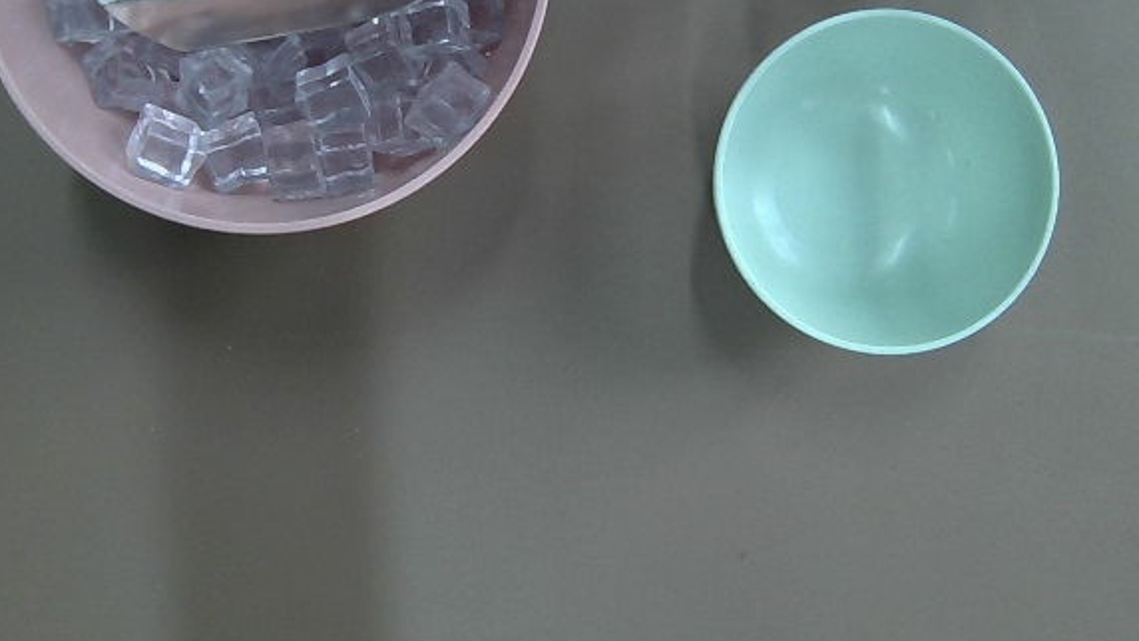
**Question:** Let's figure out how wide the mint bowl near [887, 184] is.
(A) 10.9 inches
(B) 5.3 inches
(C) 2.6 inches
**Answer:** B

